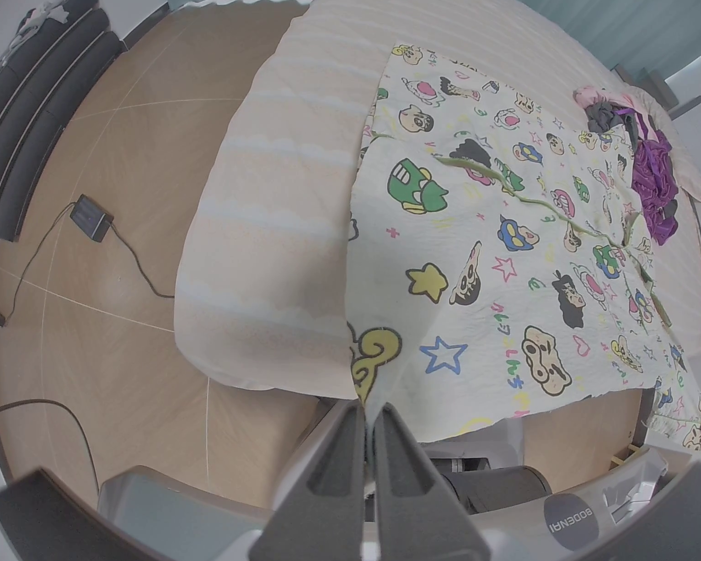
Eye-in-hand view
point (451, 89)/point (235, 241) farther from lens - Point (451, 89)
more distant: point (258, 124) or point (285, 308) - Point (258, 124)
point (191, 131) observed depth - 660 millimetres
